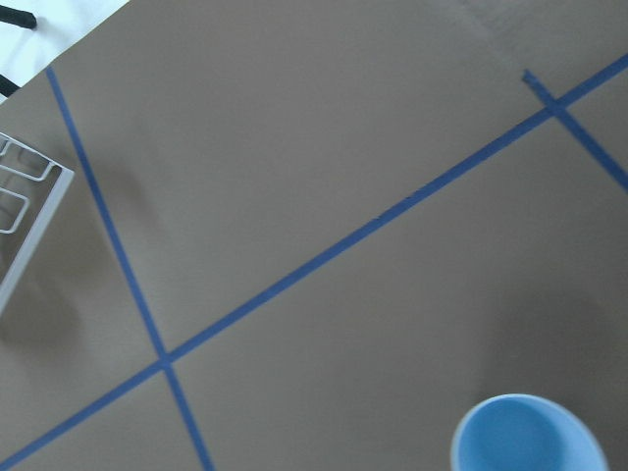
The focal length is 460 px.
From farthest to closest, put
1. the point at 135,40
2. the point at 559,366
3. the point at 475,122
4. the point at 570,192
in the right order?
the point at 135,40, the point at 475,122, the point at 570,192, the point at 559,366

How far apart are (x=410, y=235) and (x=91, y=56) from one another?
43.2cm

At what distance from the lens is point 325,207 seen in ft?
1.326

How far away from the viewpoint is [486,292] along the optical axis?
0.348m

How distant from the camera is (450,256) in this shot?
362 millimetres

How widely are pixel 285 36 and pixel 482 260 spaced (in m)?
0.291

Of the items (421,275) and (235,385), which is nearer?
(421,275)

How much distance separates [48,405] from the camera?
44.7 centimetres

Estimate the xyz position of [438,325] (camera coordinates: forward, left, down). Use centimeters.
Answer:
(35.4, -9.6, 6.8)

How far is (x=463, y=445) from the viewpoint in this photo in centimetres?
28.2

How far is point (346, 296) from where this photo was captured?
38.0 cm

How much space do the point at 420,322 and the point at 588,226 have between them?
14.2 cm

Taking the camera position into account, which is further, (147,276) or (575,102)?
(147,276)

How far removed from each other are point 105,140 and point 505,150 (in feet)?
1.335

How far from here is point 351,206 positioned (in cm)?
39.7

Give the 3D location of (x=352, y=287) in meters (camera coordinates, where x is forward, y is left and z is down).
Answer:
(0.381, -0.032, 0.042)

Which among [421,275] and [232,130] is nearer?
[421,275]

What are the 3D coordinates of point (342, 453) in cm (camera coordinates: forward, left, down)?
(35.4, -2.2, 16.8)

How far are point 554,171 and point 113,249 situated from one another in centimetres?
41.1

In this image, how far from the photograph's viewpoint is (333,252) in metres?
0.393

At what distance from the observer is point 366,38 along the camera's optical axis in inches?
16.89

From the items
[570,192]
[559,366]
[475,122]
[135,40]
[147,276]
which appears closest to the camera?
[559,366]

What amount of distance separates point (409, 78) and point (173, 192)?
0.252m
